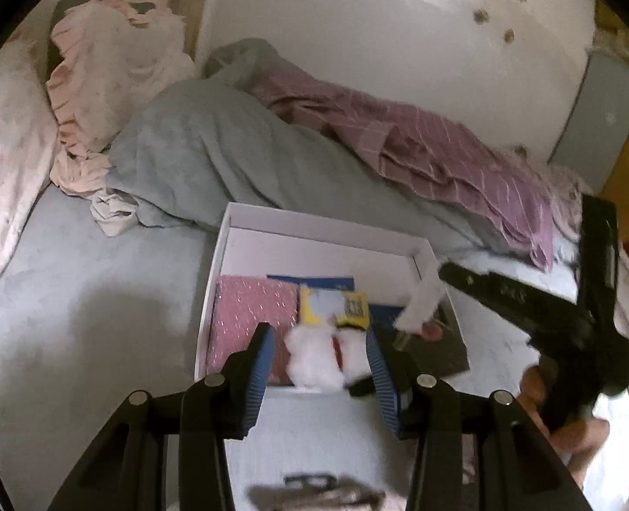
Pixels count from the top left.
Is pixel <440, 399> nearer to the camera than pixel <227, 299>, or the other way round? pixel <440, 399>
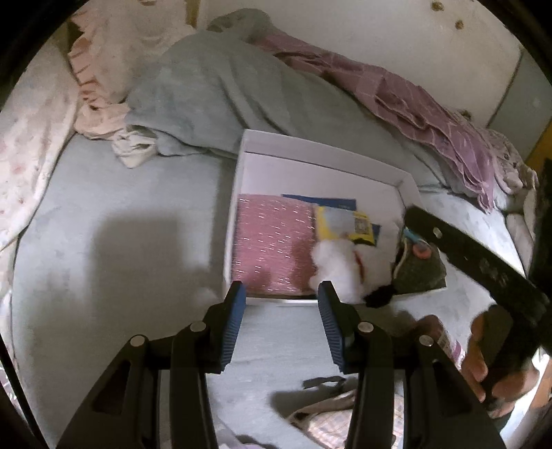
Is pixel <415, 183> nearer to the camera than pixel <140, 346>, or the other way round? pixel <140, 346>
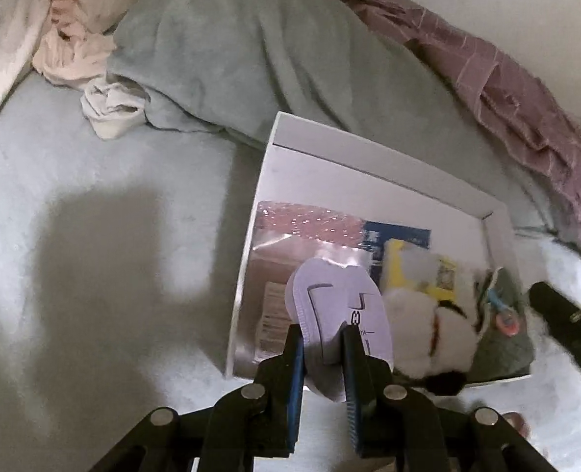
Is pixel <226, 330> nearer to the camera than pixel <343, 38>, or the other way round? pixel <226, 330>
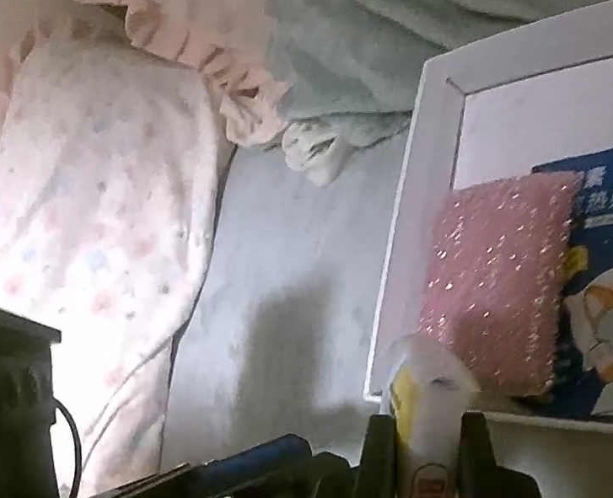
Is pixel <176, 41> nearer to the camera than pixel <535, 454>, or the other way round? pixel <535, 454>
